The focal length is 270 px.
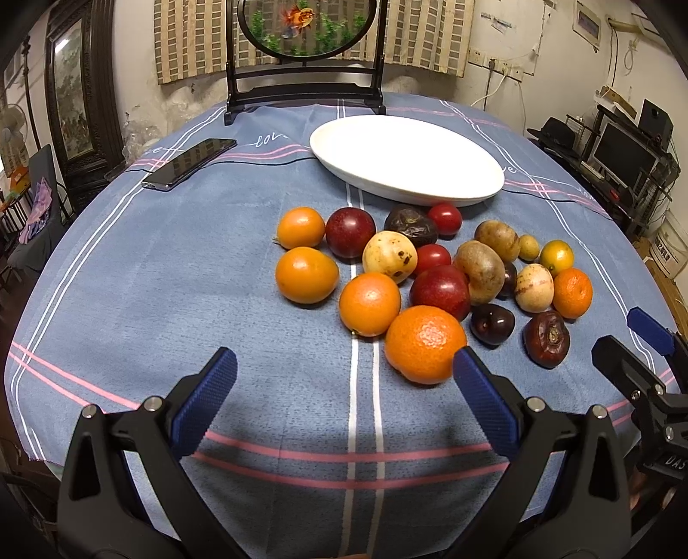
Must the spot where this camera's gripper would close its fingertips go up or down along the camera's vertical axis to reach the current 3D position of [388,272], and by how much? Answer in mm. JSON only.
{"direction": "up", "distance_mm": 35}

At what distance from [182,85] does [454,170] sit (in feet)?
4.52

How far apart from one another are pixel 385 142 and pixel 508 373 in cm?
34.9

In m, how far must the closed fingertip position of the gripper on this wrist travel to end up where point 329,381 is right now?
0.03

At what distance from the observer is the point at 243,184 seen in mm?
281

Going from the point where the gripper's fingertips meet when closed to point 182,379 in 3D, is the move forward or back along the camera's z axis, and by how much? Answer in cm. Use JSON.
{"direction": "back", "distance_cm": 5.4}

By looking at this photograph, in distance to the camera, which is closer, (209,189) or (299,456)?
(299,456)

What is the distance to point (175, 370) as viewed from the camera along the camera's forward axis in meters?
0.14

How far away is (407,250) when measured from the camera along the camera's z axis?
17.5 cm

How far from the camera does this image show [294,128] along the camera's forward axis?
1.325ft

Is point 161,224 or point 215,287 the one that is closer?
point 215,287

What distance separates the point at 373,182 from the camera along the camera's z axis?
9.13 inches

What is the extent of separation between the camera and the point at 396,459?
104 mm

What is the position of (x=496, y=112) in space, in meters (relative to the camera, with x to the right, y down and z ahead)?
(0.800, -0.843, 1.025)

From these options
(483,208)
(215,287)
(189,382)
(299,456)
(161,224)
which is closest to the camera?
(189,382)

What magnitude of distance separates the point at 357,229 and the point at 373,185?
0.223 feet

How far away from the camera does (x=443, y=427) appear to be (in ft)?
0.39

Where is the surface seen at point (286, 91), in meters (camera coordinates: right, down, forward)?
(-0.133, -0.419, 0.498)

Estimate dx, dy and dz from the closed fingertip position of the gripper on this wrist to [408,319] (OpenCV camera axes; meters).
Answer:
(0.034, -0.011, 0.001)

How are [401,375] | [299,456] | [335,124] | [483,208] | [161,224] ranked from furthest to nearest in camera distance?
[335,124], [483,208], [161,224], [401,375], [299,456]

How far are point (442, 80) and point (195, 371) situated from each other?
139.3 cm

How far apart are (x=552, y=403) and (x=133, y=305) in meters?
0.32

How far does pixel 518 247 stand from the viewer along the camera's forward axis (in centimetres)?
18.8

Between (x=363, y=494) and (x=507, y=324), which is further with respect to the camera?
(x=507, y=324)

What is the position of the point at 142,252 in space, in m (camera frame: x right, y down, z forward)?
(-0.199, -0.020, 0.204)

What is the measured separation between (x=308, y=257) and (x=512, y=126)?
5.014ft

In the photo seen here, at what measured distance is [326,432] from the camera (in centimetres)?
11.6
